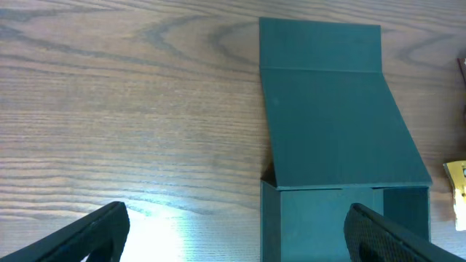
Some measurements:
**Question:** Is the fingertip distance to the lid located at (344, 146) shorter than 150 mm?
A. Yes B. No
**Answer:** B.

